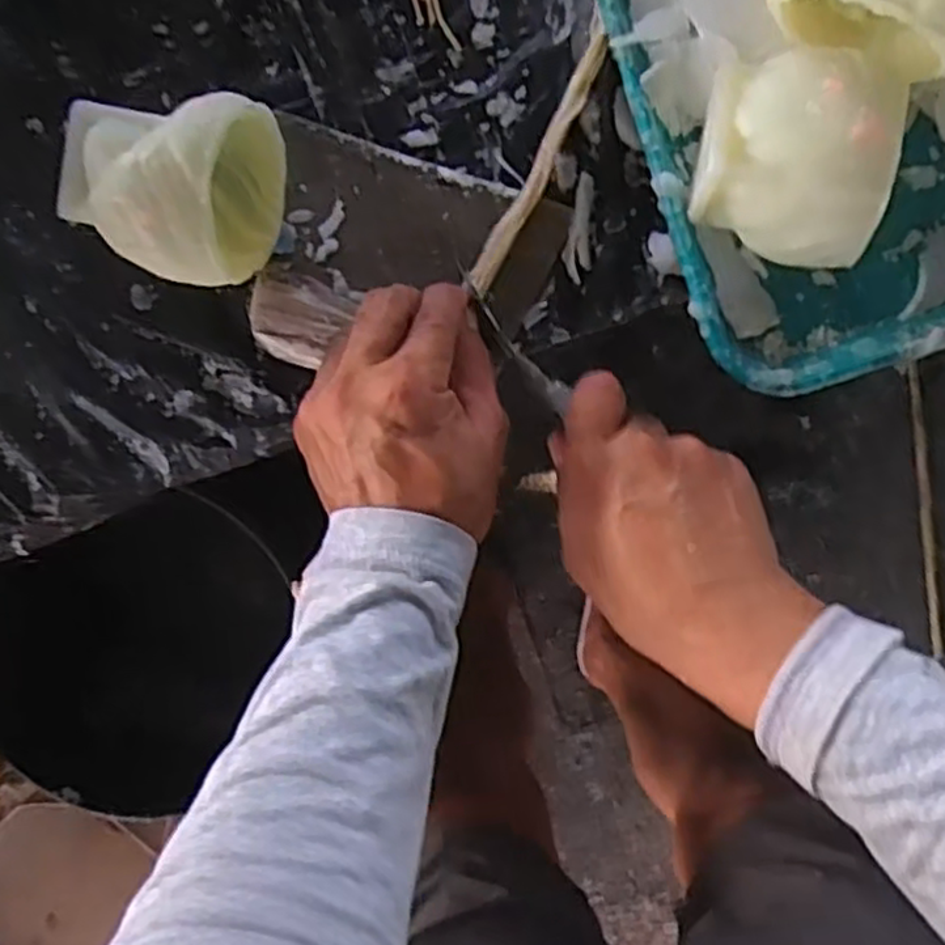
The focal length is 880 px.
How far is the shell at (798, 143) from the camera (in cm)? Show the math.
Edges: (822, 47), (779, 265)
Physical size ≈ 9.2 cm
Size in the image = √((822 - 779)² + (265 - 47)²) = 222 px
Depth = focal length · physical size / size in the image = 880 · 9.2 / 222 = 36.5 cm
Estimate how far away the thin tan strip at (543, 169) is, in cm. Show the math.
Edges: (604, 28), (475, 294)
Physical size ≈ 13.4 cm
Size in the image = √((604 - 475)² + (294 - 28)²) = 296 px
Depth = focal length · physical size / size in the image = 880 · 13.4 / 296 = 39.8 cm
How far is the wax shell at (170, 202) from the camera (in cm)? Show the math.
Edges: (57, 189), (286, 189)
Physical size ≈ 9.9 cm
Size in the image = 286 - 57 = 229 px
Depth = focal length · physical size / size in the image = 880 · 9.9 / 229 = 38.0 cm
